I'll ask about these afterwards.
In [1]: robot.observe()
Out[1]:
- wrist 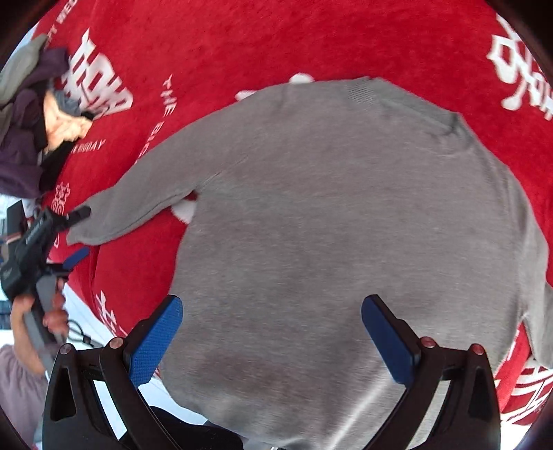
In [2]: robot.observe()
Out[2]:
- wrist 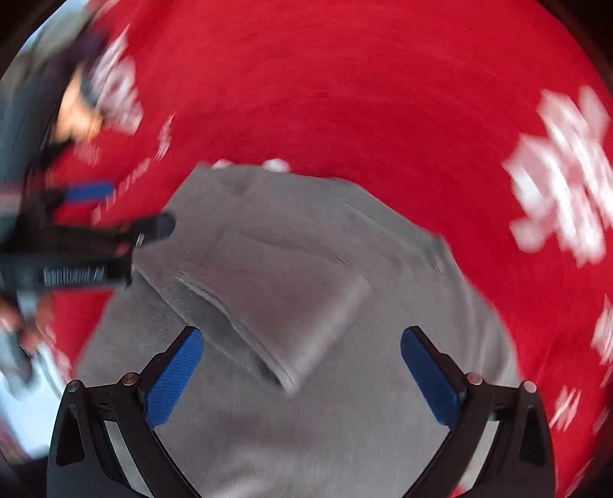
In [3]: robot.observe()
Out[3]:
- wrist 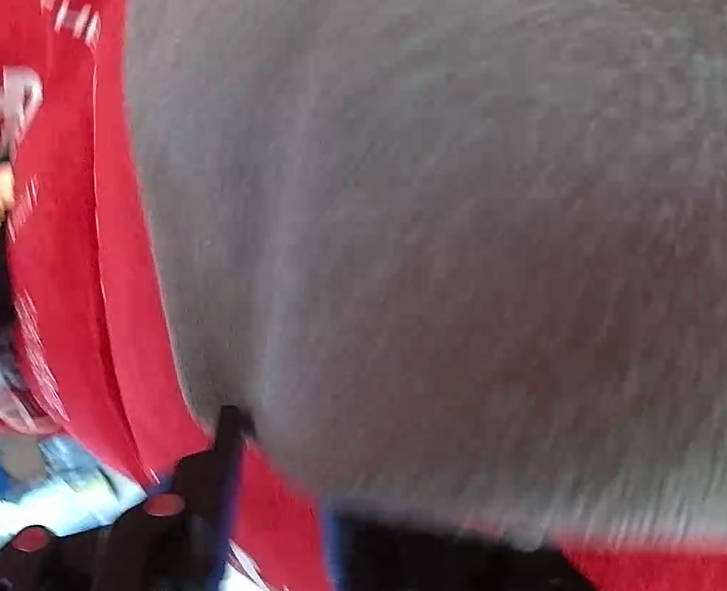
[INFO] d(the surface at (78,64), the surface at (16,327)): 53 centimeters
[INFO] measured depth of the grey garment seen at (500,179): 6 centimeters
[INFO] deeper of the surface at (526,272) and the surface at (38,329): the surface at (38,329)
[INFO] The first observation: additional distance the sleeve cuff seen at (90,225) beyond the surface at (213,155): 7 centimeters
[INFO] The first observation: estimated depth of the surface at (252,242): 18 centimeters
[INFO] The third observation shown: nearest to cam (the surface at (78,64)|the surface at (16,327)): the surface at (78,64)
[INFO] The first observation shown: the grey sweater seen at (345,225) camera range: 17 centimeters
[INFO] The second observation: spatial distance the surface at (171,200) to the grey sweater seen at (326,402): 28 centimeters
